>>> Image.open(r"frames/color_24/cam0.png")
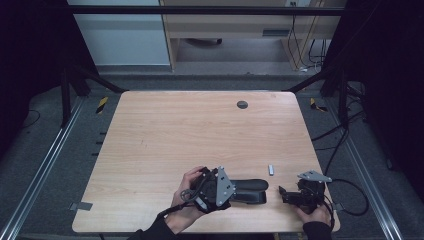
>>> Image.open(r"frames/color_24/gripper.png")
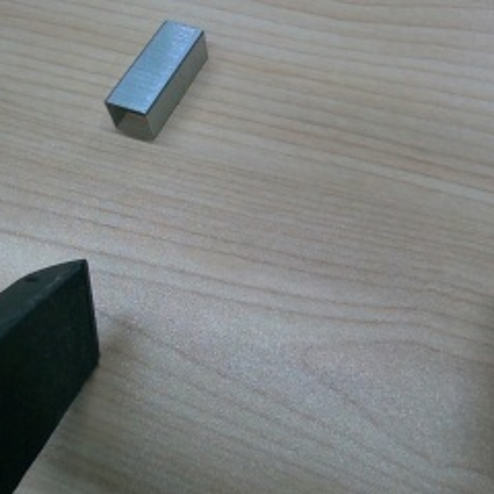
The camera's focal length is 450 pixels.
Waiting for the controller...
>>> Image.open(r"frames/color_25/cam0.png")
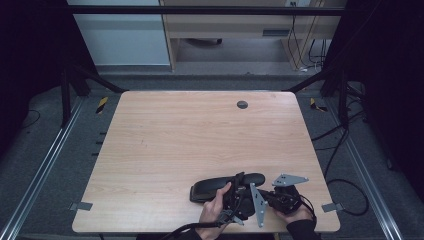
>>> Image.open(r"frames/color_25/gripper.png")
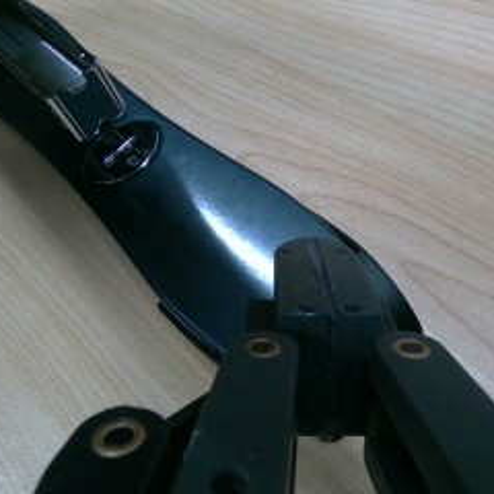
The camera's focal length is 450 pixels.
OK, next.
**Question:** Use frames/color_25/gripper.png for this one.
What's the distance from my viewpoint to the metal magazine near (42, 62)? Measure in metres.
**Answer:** 0.129 meters.

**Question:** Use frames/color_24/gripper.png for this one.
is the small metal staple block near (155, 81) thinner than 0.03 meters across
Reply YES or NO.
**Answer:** YES.

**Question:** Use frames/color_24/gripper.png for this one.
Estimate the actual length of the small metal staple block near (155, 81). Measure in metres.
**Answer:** 0.037 meters.

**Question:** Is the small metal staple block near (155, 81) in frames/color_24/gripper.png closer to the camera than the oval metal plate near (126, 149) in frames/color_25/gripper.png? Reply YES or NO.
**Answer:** YES.

